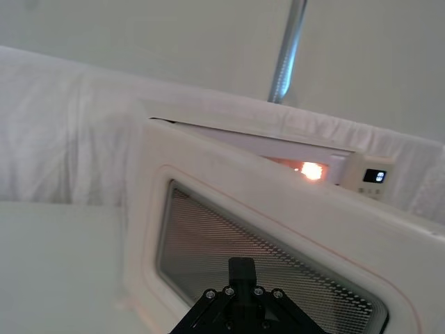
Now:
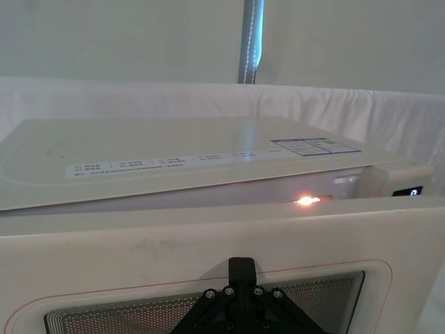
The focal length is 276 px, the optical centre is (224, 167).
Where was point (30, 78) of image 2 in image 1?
[134, 74]
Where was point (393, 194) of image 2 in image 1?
[367, 173]
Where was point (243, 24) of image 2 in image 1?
[278, 61]
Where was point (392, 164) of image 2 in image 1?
[368, 154]
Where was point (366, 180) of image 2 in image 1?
[351, 160]
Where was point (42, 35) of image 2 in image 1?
[133, 47]
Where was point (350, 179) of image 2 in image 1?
[341, 158]
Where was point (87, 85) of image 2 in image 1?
[170, 84]
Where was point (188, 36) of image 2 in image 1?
[236, 64]
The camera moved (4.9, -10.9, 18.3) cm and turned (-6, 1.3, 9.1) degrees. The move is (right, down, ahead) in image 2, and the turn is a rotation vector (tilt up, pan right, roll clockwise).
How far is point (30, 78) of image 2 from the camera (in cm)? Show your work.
Match in image 1: (134, 74)
Lens distortion: small
With the camera's turn undone = (134, 74) rotated by (6, -1.3, -9.1) degrees = (107, 57)
Shift in x = 107 − 30 = 77 px
Pixels from centre = 107 − 224 = -117 px
Depth = (focal length × move right − pixels from centre × move ahead) ÷ shift = (276 × 4.9 − (-117) × 18.3) ÷ 77 = (1352.4 − (-2141.1)) ÷ 77 = 3493.5 ÷ 77 = 45.4 cm
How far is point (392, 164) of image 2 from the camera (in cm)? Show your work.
Match in image 1: (368, 154)
Lens distortion: small
With the camera's turn undone = (368, 154) rotated by (6, -1.3, -9.1) degrees = (356, 103)
Shift in y = 103 − 164 = -61 px
Pixels from centre = 103 − 167 = -64 px
Depth = (focal length × move down − pixels from centre × move ahead) ÷ shift = (276 × (-10.9) − (-64) × 18.3) ÷ (-61) = (-3008.4 − (-1171.2)) ÷ (-61) = -1837.2 ÷ (-61) = 30.1 cm
